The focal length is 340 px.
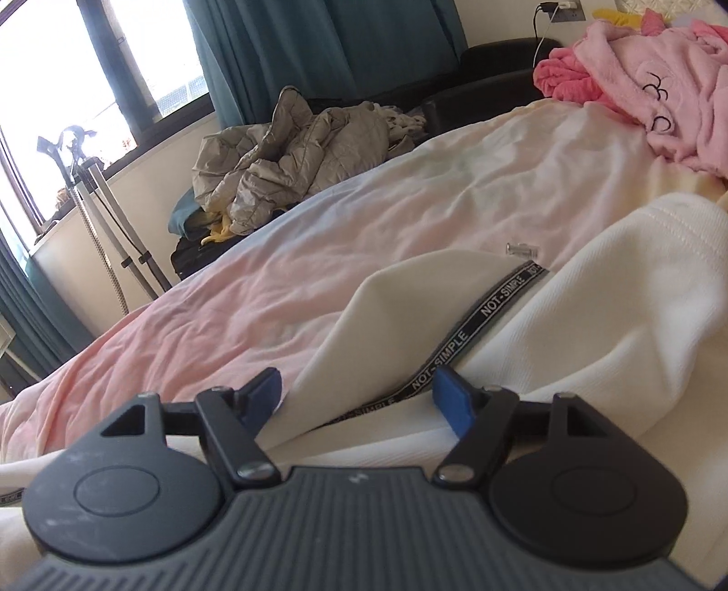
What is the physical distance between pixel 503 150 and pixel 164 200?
4.526 ft

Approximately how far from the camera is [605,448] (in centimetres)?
5.3

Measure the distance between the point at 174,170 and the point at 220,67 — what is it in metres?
0.481

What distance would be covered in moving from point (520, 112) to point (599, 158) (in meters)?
0.187

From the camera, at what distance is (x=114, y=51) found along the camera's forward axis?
93.3cm

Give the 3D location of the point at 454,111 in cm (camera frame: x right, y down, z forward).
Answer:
(25.8, -47.8, 78.0)

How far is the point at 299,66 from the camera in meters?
1.153

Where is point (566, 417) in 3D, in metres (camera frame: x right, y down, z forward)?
(0.053, 0.032, 0.070)

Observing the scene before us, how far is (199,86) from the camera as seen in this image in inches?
47.37

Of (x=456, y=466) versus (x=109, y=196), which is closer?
(x=456, y=466)

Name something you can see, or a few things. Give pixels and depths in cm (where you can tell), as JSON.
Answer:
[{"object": "lettered black band", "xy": [473, 323]}, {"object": "pink sheet", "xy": [255, 300], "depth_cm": 28.1}]

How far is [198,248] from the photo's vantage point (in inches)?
39.18

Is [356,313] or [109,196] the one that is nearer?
[356,313]

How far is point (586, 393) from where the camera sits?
89 millimetres

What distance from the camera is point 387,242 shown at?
287mm

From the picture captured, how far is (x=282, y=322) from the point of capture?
25.2 cm

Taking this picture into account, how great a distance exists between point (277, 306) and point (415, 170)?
0.223 m

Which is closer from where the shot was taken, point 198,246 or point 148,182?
point 198,246
